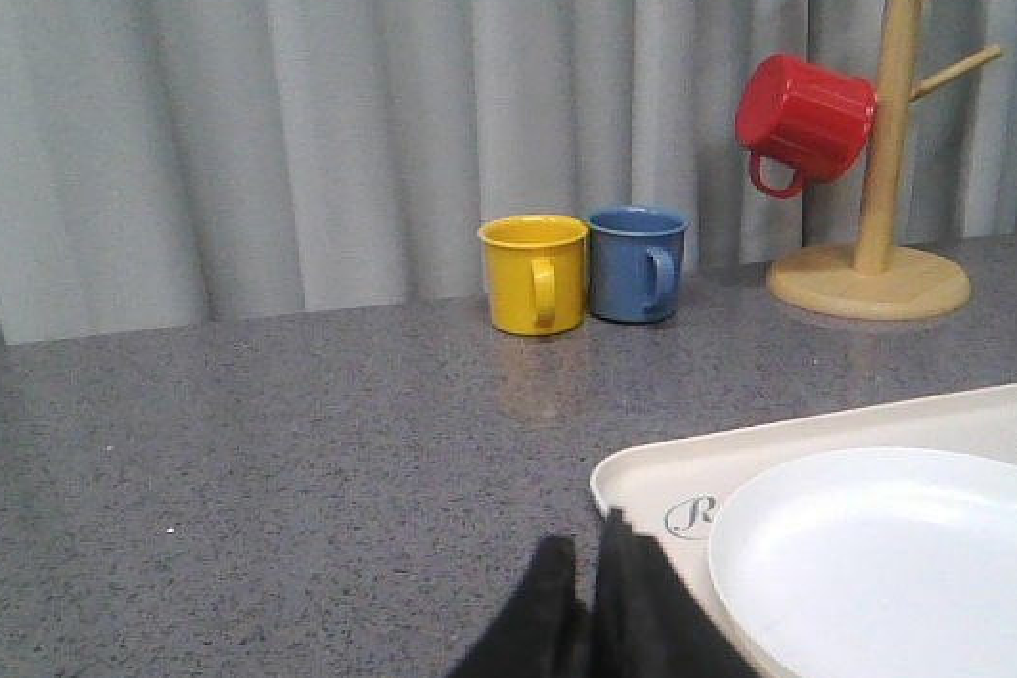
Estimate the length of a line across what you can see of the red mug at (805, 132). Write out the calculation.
Actual span ≈ 8.9 cm
Edge pixels: (737, 111), (860, 150)
Span in pixels = sqrt((860 - 737)^2 + (150 - 111)^2) = 129 px
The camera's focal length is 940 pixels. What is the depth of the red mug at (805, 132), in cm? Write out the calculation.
Distance from the camera = focal length * actual span / span in pixels = 940 * 8.9 / 129 = 64.9 cm
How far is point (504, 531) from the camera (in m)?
0.428
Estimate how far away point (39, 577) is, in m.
0.402
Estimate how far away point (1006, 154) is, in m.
0.825
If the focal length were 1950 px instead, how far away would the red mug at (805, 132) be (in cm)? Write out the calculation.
Distance from the camera = focal length * actual span / span in pixels = 1950 * 8.9 / 129 = 134.5 cm
